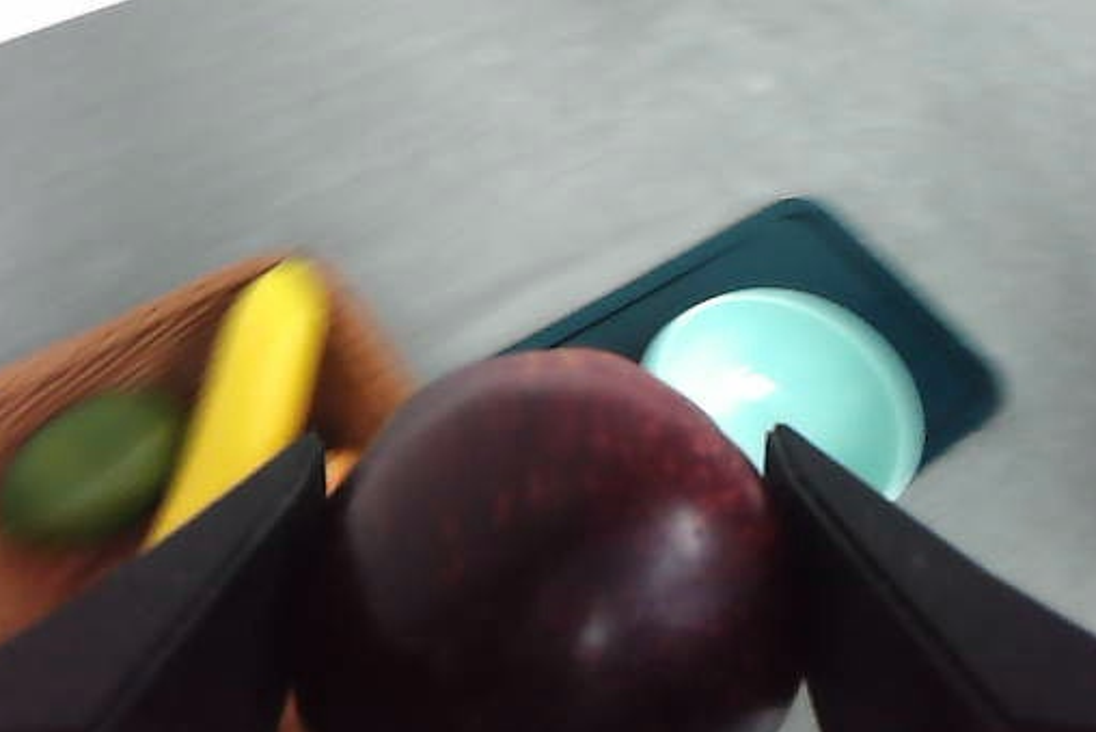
1. What depth does the camera see the yellow banana at?
Roughly 41.8cm from the viewpoint.
2. Estimate the green fruit's real width, not how big it looks in the image.
About 5.5cm, judging by the image.
3. How far does the red apple lie from the point of view of this shot?
Roughly 8.4cm.
